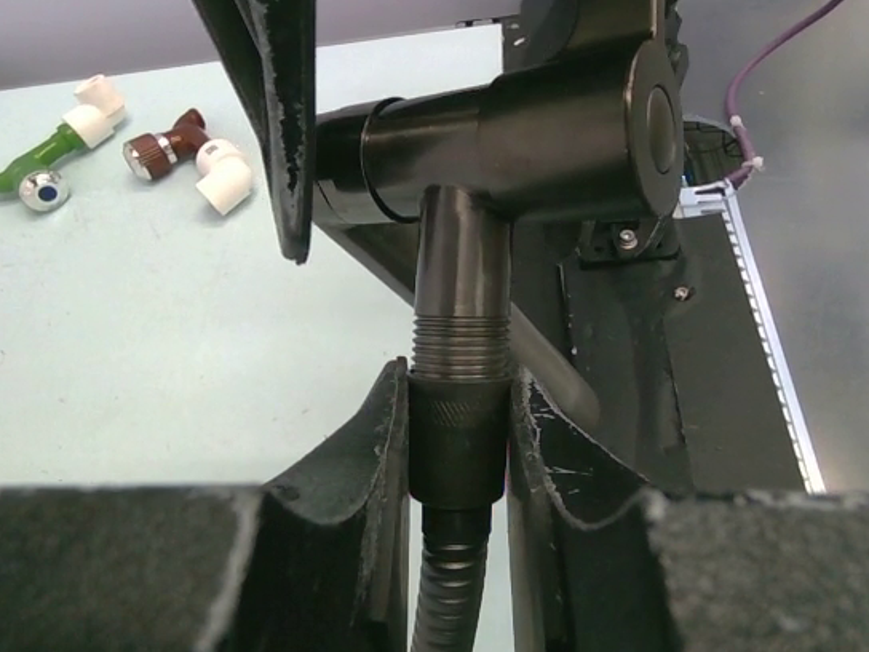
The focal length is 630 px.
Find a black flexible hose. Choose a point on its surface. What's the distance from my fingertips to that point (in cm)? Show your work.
Where the fingertips would meet: pixel (464, 379), depth ≈ 14.9 cm
Black flexible hose: pixel (454, 532), depth ≈ 12.4 cm
Ahead = object depth − fingertip depth = 12.4 − 14.9 = -2.5 cm
Right of the fingertips ≈ -0.2 cm
Down from the fingertips ≈ 2.8 cm
Straight-line distance = √(ahead² + right² + down²) = √((-2.5)² + (-0.2)² + 2.8²) = 3.8 cm
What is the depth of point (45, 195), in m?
0.564
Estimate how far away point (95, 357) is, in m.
0.467
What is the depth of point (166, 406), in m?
0.431
